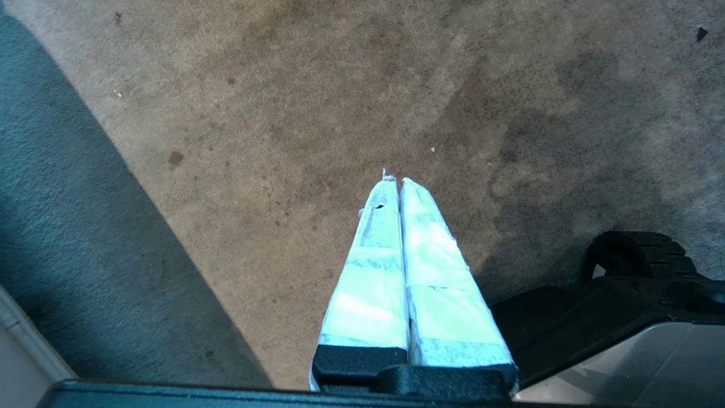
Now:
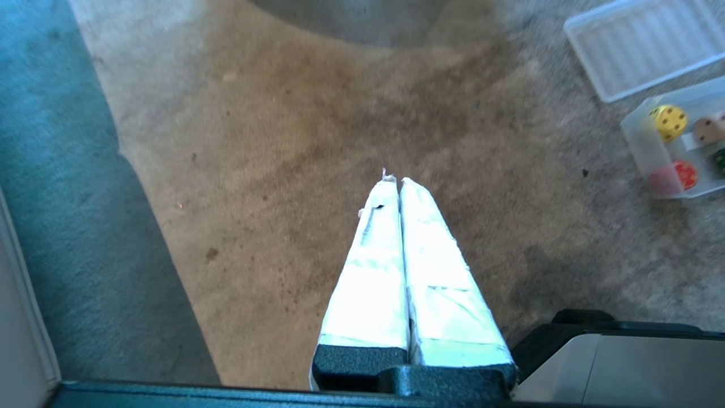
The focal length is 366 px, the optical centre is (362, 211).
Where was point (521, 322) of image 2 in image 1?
[557, 238]
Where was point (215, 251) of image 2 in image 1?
[179, 155]
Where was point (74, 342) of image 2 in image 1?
[45, 257]
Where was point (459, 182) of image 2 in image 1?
[505, 54]
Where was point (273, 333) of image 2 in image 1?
[265, 249]
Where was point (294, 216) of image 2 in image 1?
[274, 106]
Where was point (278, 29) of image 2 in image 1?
out of view
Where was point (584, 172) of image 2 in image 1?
[701, 33]
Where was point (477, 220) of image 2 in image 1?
[524, 110]
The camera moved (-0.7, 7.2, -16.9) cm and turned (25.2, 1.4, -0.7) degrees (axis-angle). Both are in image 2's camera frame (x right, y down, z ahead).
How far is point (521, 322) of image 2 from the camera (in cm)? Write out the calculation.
Same point in image 1: (557, 238)
Lens distortion: small
With the camera's turn undone = (557, 238) rotated by (-25.2, -1.4, 0.7) degrees = (571, 419)
Disparity in y = 419 - 322 = 97 px
Pixels from centre = 419 - 211 = 208 px
Depth = (focal length * move down - pixels from centre * move ahead) / disparity = (366 * 7.2 - 208 * (-16.9)) / 97 = (2635.2 - (-3515.2)) / 97 = 6150.4 / 97 = 63.4 cm
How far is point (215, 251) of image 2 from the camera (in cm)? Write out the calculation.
Same point in image 1: (179, 155)
Lens distortion: small
With the camera's turn undone = (179, 155) rotated by (-25.2, -1.4, 0.7) degrees = (162, 317)
Disparity in y = 317 - 251 = 66 px
Pixels from centre = 317 - 211 = 106 px
Depth = (focal length * move down - pixels from centre * move ahead) / disparity = (366 * 7.2 - 106 * (-16.9)) / 66 = (2635.2 - (-1791.4)) / 66 = 4426.6 / 66 = 67.1 cm
